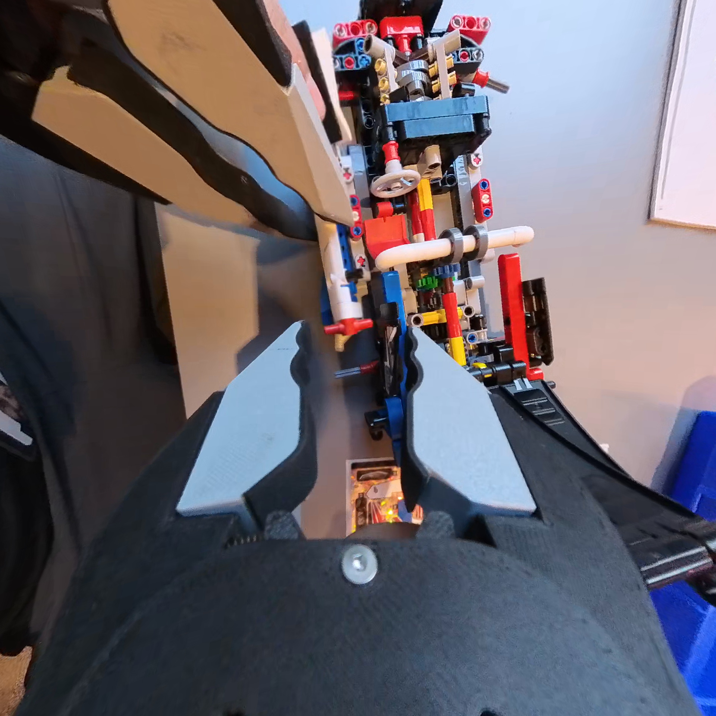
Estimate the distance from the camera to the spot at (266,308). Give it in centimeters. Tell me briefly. The camera is 18.9 cm from the spot at (266,308).
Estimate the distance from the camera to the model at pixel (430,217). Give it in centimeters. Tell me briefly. The camera is 15.7 cm from the model at pixel (430,217).
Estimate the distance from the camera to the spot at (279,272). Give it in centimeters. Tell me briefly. The camera is 18.8 cm from the spot at (279,272).
